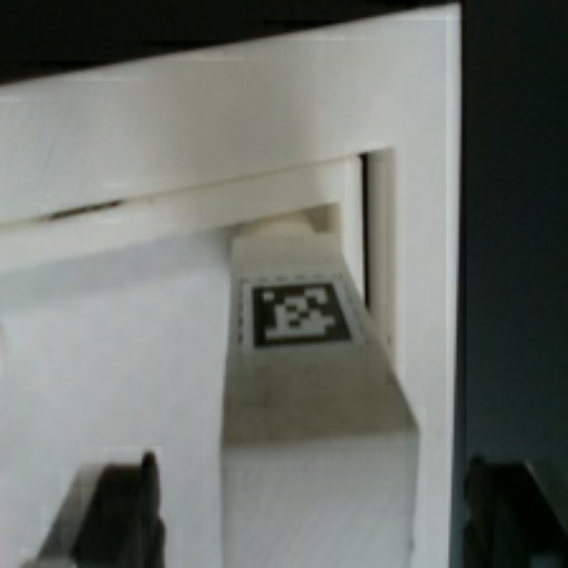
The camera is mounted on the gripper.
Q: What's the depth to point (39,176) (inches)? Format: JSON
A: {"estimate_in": 4.3}
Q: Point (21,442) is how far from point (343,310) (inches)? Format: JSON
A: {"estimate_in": 5.2}
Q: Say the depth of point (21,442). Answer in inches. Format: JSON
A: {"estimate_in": 6.0}
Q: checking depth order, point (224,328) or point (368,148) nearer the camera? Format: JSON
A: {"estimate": "point (368,148)"}
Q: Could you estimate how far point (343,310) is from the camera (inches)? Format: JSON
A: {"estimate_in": 3.5}
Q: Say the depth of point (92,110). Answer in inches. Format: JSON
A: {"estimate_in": 4.3}
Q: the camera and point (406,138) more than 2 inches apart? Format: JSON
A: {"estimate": true}
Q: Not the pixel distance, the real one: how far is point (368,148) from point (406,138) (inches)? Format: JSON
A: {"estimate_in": 0.5}
